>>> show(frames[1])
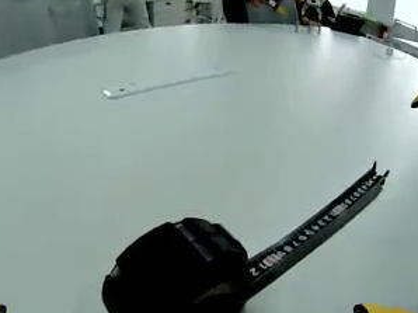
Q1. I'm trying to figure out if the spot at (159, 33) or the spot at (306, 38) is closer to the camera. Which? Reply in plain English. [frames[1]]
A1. Looking at the spot at (159, 33) and the spot at (306, 38), the camera sits closer to the spot at (159, 33).

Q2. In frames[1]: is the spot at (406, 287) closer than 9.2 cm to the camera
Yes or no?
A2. no

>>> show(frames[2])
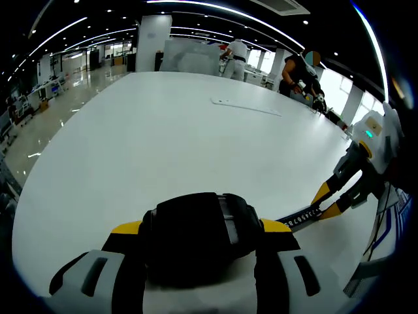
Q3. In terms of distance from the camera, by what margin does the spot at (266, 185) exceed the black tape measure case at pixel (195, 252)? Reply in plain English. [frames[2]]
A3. How much farther the spot at (266, 185) is than the black tape measure case at pixel (195, 252) from the camera: 14.8 cm.

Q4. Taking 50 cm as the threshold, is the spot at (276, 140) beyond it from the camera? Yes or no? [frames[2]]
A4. no

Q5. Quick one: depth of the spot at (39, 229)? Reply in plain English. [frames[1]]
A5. The image puts the spot at (39, 229) at a depth of 24.7 cm.

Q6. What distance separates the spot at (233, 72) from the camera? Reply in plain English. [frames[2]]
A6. The range from the camera to the spot at (233, 72) is 239.8 cm.

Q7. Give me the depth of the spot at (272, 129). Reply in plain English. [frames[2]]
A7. Looking through the camera, the spot at (272, 129) is about 37.6 cm away.

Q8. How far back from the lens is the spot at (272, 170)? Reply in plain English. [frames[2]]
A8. The spot at (272, 170) is at a depth of 23.7 cm.

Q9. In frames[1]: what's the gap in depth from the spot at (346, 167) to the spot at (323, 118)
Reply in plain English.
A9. The difference in camera distance, the spot at (323, 118) minus the spot at (346, 167), is 12.4 cm.

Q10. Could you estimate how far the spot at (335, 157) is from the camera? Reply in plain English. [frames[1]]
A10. From the lens, the spot at (335, 157) is about 39.0 cm away.

